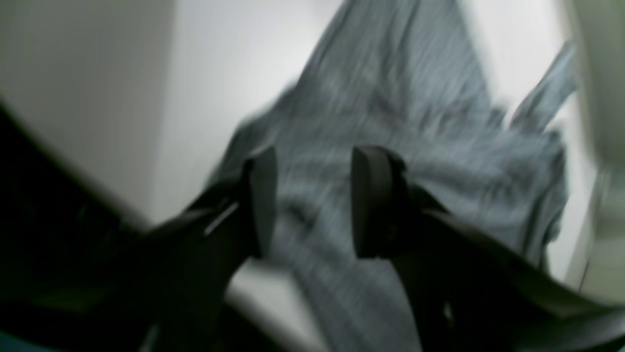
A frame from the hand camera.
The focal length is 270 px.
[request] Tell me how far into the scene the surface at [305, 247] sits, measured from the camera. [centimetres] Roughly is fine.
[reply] I'd say 24 centimetres.
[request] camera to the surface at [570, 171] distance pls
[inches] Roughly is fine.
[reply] Estimated at 23 inches.
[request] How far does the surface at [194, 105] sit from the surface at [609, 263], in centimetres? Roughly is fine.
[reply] The distance is about 102 centimetres.
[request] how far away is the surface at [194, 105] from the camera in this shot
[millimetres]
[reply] About 187 millimetres.
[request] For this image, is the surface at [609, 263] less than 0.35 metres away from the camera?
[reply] no
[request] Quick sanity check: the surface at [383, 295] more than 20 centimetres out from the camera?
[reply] yes
